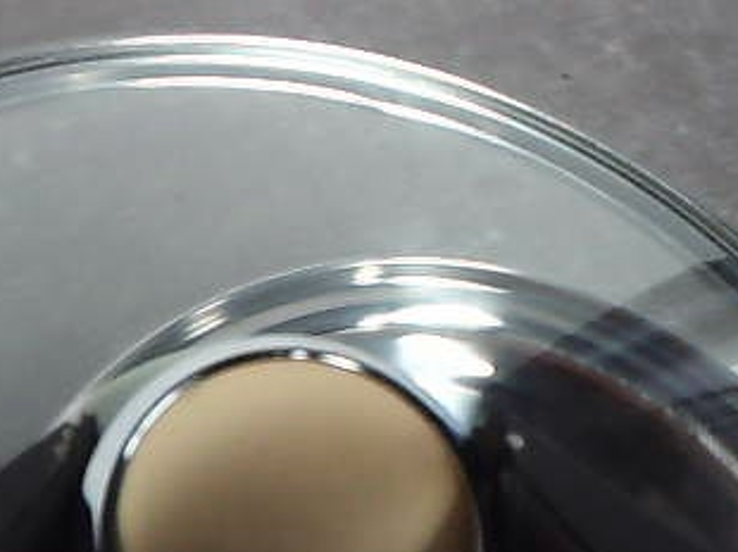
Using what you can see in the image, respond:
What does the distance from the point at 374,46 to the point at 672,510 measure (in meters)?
0.463

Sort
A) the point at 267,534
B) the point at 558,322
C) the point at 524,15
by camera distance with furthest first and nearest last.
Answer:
the point at 524,15 → the point at 558,322 → the point at 267,534

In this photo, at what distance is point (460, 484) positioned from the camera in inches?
4.31

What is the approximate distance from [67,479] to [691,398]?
10.5cm

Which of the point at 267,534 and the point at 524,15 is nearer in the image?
the point at 267,534

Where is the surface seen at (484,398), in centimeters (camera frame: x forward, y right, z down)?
(17.4, 1.8, 1.9)

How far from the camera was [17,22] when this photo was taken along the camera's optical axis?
60.0 centimetres

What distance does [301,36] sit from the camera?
599 millimetres

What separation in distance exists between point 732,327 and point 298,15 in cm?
46.4

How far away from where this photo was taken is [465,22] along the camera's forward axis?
2.012 ft

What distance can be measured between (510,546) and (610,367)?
7.2 centimetres

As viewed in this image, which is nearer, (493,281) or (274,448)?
(274,448)

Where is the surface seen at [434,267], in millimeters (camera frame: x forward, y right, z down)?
(195, 12, -2)

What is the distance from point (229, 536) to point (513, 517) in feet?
0.092

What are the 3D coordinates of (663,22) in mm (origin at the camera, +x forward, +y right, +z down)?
(619, 165, -143)

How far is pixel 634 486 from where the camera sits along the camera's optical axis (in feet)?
0.545

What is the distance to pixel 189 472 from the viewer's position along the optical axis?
4.13 inches

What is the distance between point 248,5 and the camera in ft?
2.010

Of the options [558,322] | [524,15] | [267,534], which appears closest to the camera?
[267,534]

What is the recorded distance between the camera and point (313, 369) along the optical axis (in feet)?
0.363

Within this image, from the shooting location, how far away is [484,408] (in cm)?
17.2
